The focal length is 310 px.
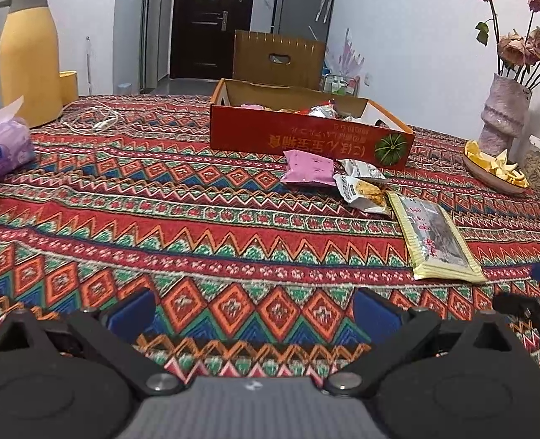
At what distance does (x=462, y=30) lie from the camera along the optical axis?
0.90m

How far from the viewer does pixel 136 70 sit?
296.7 centimetres

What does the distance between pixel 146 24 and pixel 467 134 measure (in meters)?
3.66

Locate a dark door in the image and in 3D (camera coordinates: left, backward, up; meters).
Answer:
(212, 14), at (0.838, -3.907, 3.076)

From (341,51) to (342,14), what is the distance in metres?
0.39

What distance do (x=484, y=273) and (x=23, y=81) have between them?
2.610 ft

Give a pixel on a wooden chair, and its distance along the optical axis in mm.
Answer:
(279, 56), 1208 mm

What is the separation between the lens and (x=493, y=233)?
1.222ft

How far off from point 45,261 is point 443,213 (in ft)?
1.52

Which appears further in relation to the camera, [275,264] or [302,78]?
[302,78]

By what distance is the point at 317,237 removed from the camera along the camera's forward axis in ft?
1.03

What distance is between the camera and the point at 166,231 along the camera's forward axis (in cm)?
28.7

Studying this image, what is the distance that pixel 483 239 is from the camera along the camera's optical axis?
0.36 metres

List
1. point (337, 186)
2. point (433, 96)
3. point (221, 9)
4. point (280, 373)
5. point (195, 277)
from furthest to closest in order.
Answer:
point (221, 9) → point (433, 96) → point (337, 186) → point (195, 277) → point (280, 373)

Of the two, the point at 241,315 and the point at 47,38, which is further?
the point at 47,38

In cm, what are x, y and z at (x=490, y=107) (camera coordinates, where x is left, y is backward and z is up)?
(-60.5, -65.6, 29.8)

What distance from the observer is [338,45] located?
7.847ft

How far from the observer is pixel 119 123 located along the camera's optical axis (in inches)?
20.24

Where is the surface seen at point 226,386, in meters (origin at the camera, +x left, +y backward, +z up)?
(0.009, -0.058, -0.035)
